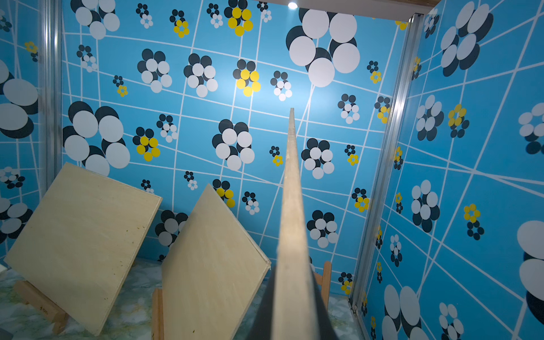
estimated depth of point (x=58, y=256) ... 18.7 inches.
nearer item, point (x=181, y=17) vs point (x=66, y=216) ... Point (x=66, y=216).
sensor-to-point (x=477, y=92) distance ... 14.0 inches.
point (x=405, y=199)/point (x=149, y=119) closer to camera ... Point (x=405, y=199).
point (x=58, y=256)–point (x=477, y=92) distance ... 39.0 inches.
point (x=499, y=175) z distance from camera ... 11.7 inches.
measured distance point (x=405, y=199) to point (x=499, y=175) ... 9.4 inches.
